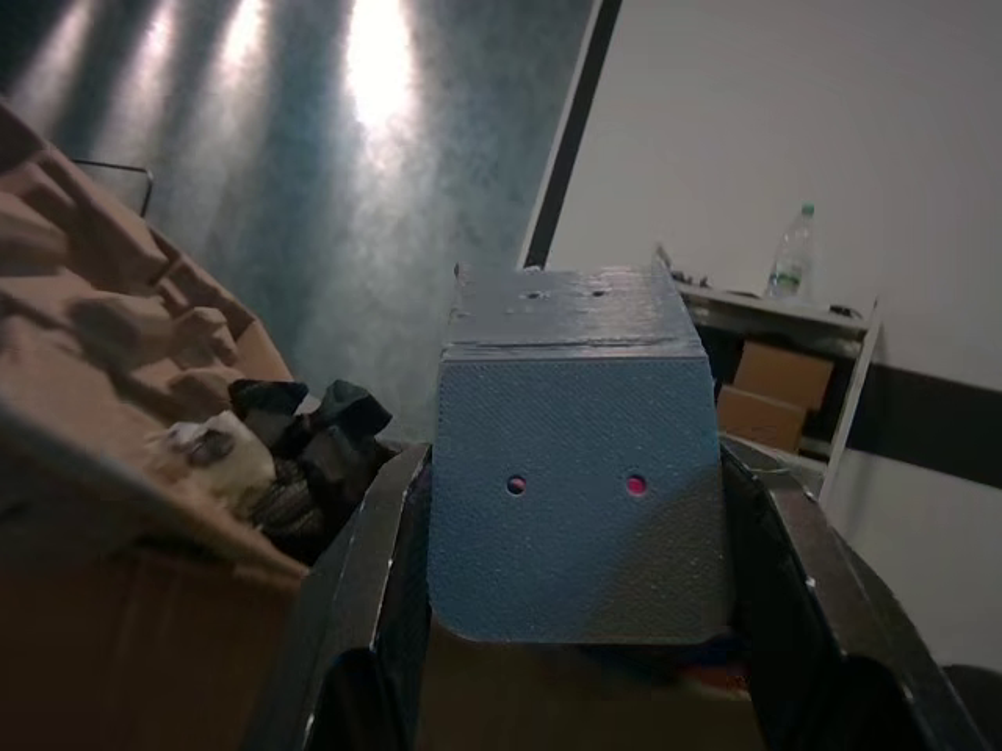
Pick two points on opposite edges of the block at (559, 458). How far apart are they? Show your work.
Real size ~ 4.3 cm
Edges: (434, 467), (717, 448)
Size in the image = sqrt((717 - 434)**2 + (467 - 448)**2) = 284 px
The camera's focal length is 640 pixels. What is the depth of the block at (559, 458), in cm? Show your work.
Distance = focal length * real size / size in the image = 640 * 4.3 / 284 = 9.7 cm
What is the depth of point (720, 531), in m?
0.093
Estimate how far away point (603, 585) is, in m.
0.093
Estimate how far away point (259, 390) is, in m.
0.326
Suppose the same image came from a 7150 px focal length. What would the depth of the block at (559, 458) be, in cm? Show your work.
Distance = focal length * real size / size in the image = 7150 * 4.3 / 284 = 108.3 cm
